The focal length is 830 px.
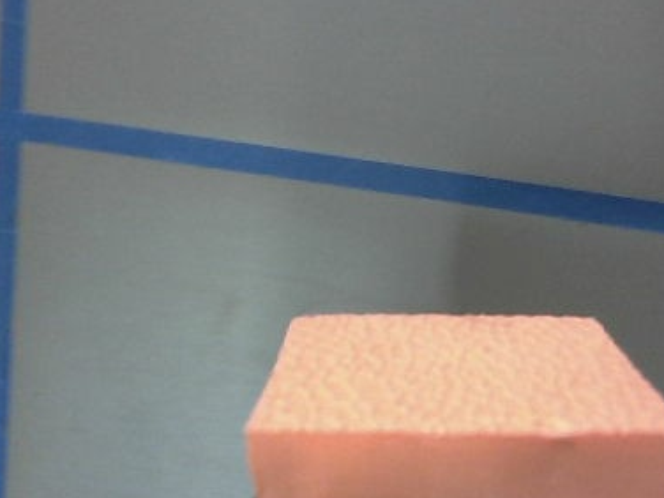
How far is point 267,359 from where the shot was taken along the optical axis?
28.9 centimetres

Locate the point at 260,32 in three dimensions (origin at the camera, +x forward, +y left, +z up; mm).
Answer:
(283, 23, 72)

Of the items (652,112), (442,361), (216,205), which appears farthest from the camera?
(216,205)

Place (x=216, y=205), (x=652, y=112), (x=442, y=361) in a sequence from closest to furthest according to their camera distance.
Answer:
(x=442, y=361)
(x=652, y=112)
(x=216, y=205)

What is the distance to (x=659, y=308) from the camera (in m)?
0.265

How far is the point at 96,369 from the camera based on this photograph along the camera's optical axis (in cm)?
30.1

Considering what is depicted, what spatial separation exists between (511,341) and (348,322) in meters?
0.029

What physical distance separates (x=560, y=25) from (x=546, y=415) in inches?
7.44

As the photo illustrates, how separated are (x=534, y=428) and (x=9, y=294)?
0.245 meters

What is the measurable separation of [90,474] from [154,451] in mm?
26

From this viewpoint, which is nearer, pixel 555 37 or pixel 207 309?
pixel 555 37

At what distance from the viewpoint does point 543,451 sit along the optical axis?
0.338 feet

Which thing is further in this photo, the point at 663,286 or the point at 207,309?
the point at 207,309

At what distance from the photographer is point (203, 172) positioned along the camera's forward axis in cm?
28.9

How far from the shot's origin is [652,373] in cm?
26.6

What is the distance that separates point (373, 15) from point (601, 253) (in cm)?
10.8

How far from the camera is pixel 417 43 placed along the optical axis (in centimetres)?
27.3

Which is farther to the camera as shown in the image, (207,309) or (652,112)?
(207,309)

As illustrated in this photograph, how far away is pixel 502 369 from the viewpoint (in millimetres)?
123

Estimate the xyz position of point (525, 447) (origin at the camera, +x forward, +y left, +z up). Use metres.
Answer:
(0.103, -0.025, -0.025)

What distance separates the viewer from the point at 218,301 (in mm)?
291

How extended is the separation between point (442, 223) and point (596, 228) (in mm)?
50

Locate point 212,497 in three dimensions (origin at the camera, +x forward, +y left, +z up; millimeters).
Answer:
(296, 43, -89)
